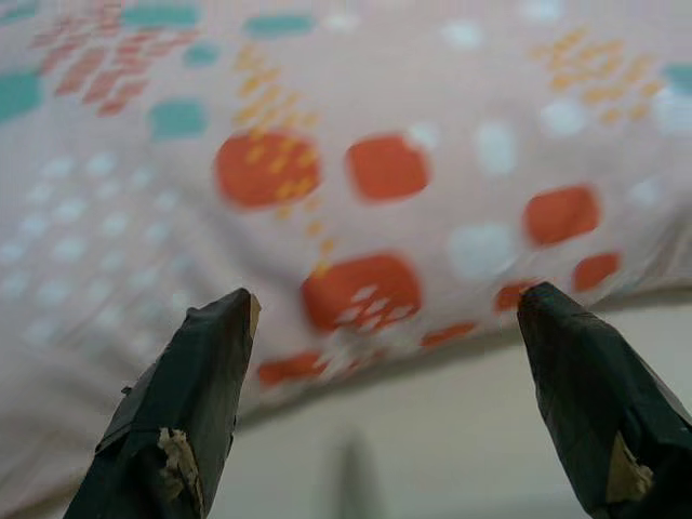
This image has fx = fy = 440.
the spotted cover seen at (368,184) depth (from camera) (inches) ... 6.2
the spot at pixel (606,468) camera depth (inches) ... 2.8
distance camera to the spot at pixel (214,52) (inches) ... 6.7
